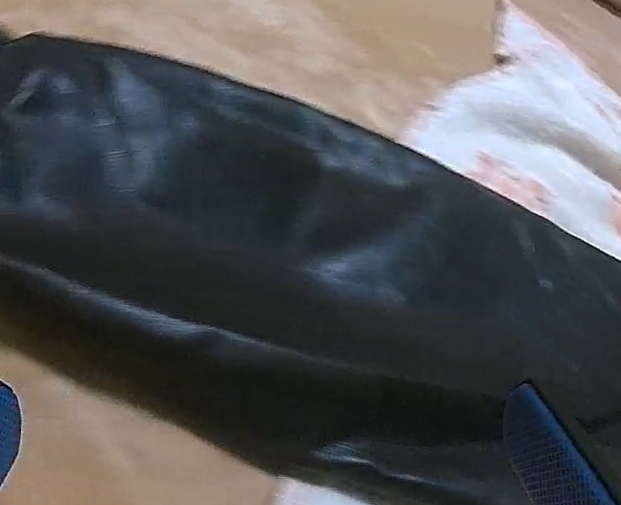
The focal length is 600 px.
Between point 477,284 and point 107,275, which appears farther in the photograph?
point 477,284

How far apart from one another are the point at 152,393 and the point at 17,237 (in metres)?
0.06

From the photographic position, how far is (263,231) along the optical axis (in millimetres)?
200

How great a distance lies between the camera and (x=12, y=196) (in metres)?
0.14

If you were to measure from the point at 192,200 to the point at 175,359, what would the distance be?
59mm

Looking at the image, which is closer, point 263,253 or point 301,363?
point 301,363

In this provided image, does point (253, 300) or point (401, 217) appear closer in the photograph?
point (253, 300)

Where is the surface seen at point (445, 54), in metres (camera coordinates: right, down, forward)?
(0.095, -0.134, 0.387)

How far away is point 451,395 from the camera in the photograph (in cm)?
18.9

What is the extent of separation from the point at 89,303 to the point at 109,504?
5.3 centimetres

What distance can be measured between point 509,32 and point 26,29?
0.38 m

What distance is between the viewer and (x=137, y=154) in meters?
0.18

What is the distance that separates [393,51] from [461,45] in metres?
0.09

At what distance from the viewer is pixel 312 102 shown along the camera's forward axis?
0.28 metres

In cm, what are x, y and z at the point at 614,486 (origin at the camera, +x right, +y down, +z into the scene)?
(4.6, 3.5, 7.6)

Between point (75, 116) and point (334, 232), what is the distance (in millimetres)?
99

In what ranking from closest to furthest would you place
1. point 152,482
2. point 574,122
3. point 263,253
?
point 152,482 → point 263,253 → point 574,122

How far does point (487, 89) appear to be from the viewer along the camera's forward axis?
35.3 centimetres

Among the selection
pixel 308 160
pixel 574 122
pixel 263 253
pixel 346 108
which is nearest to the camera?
pixel 263 253

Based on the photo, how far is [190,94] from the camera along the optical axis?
216mm

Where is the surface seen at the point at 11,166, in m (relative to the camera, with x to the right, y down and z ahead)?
(-0.083, -0.023, 0.149)

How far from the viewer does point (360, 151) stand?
247mm

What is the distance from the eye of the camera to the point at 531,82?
1.309 ft
